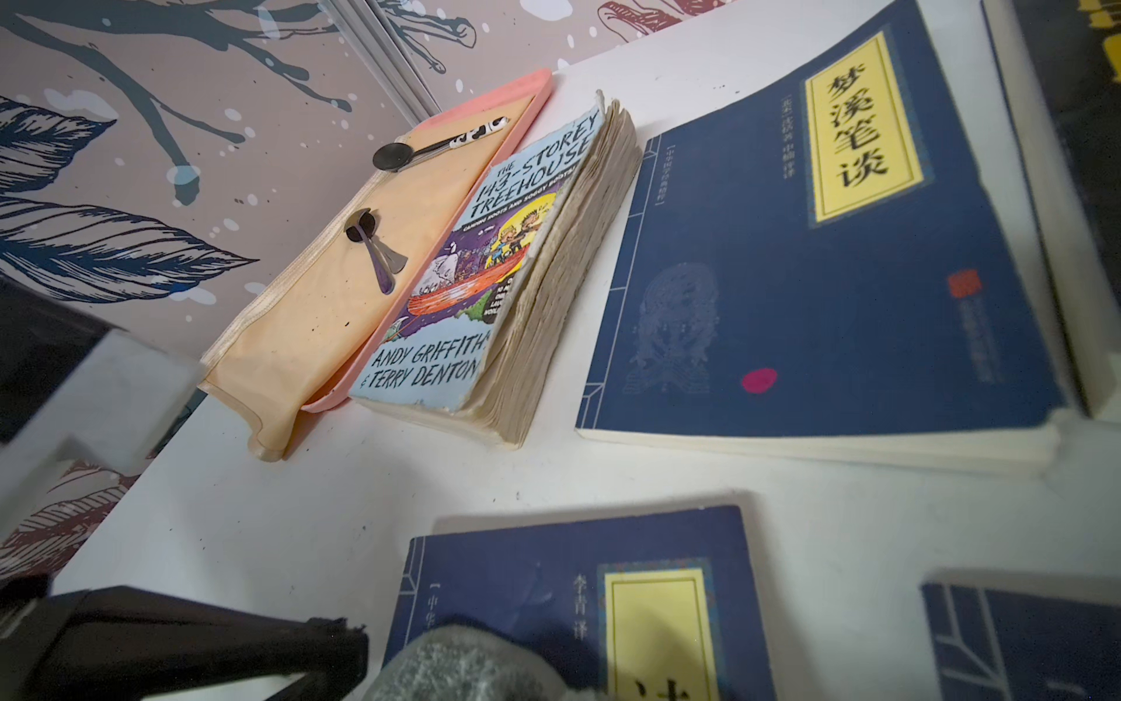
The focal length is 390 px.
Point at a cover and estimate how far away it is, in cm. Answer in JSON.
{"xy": [430, 358], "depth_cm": 16.2}
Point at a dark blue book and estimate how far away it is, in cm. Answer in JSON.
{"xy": [628, 597], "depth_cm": 9.2}
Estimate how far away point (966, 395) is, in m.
0.079
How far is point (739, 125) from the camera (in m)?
0.170
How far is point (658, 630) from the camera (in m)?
0.086
